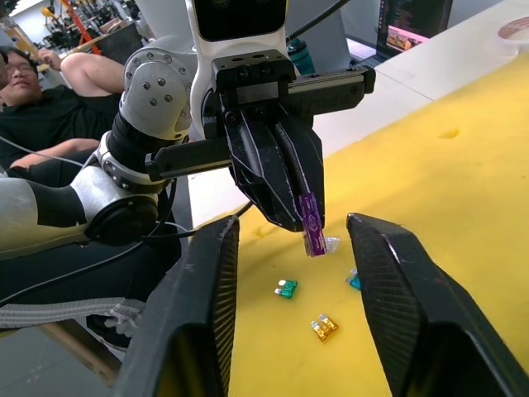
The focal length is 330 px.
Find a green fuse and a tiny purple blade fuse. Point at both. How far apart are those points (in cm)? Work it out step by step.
Green fuse: at (287, 285), depth ≈ 31.6 cm
Tiny purple blade fuse: at (312, 235), depth ≈ 9.8 cm
Gap in the image plane ≈ 7.3 cm
Depth gap = 31.6 − 9.8 = 21.8 cm
Straight-line distance = √(gap in the image plane² + depth gap²) = √(7.3² + 21.8²) = 23.0 cm
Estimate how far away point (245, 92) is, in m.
0.15
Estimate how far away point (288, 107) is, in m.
0.16
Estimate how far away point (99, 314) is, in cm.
65.1
